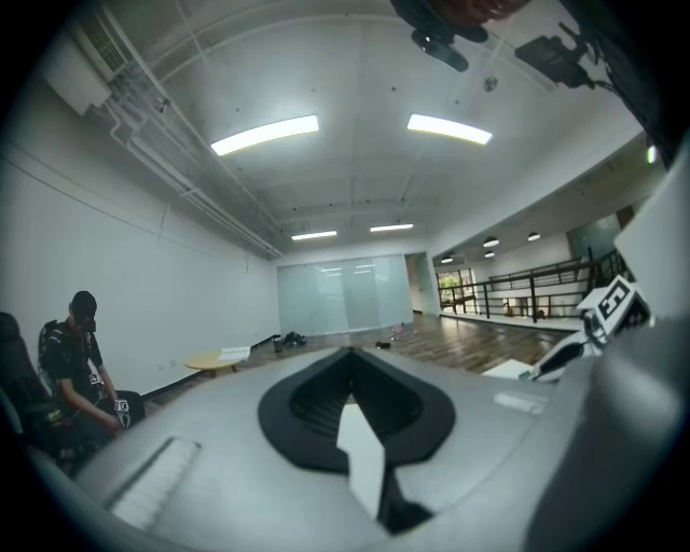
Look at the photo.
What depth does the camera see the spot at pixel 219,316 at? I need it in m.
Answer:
It's 2.47 m away.
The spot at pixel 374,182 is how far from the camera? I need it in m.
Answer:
Close to 3.41 m.
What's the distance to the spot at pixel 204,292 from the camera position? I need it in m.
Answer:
It's about 2.20 m away.
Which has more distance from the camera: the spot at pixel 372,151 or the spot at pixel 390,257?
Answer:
The spot at pixel 390,257 is farther.
